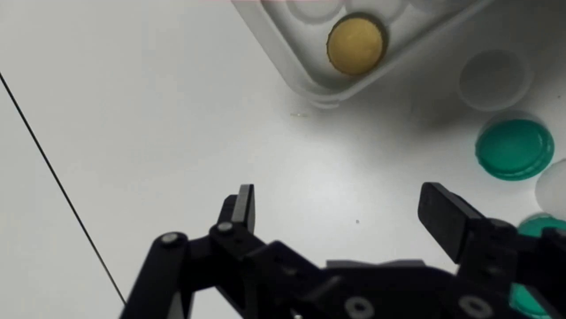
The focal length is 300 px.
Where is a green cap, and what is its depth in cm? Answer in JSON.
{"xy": [515, 143], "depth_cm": 19.6}
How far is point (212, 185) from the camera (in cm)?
27.8
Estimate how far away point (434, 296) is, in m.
0.077
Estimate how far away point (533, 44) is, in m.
0.184
